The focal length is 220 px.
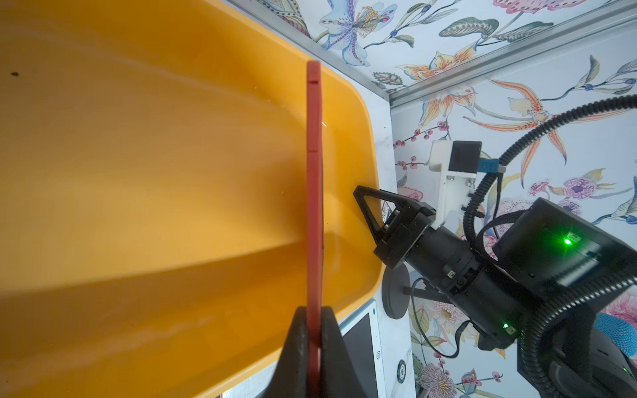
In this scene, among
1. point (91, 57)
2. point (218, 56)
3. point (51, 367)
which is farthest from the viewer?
point (218, 56)

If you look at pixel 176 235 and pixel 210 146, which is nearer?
pixel 176 235

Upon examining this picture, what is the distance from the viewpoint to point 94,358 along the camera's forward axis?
0.467 ft

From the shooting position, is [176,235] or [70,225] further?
[176,235]

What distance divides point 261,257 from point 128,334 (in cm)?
11.8

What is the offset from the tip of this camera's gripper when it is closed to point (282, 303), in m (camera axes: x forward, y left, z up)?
(0.129, 0.034, -0.053)

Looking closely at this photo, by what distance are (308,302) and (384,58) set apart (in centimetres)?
50.1

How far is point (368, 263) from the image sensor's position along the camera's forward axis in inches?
11.39

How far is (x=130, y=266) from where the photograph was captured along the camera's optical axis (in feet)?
0.55

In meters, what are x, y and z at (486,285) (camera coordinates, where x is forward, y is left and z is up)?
(0.207, -0.159, -0.079)

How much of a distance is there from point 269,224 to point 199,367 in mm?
135

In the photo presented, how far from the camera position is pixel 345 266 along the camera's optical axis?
11.91 inches

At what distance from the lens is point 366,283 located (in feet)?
0.88

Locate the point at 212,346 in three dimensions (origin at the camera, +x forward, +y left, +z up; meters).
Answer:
(0.163, 0.076, -0.104)

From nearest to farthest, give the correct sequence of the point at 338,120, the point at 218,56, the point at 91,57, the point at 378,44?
1. the point at 91,57
2. the point at 218,56
3. the point at 338,120
4. the point at 378,44

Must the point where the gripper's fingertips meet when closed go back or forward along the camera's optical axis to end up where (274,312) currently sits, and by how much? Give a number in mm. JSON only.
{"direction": "forward", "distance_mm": 114}

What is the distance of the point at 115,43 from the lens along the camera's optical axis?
0.17 meters

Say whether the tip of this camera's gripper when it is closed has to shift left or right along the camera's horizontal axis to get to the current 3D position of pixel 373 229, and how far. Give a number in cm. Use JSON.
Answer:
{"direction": "right", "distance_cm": 7.3}

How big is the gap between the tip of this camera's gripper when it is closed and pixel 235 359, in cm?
10.0

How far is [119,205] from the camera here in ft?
0.54

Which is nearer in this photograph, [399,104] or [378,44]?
[378,44]

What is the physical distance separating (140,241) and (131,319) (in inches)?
2.07

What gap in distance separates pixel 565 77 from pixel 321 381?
0.64 m

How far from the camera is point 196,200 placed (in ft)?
0.66

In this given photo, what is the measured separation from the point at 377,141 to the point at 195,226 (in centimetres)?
39.8

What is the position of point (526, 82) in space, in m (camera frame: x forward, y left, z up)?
(0.454, -0.430, 0.213)

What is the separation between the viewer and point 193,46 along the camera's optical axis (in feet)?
0.61
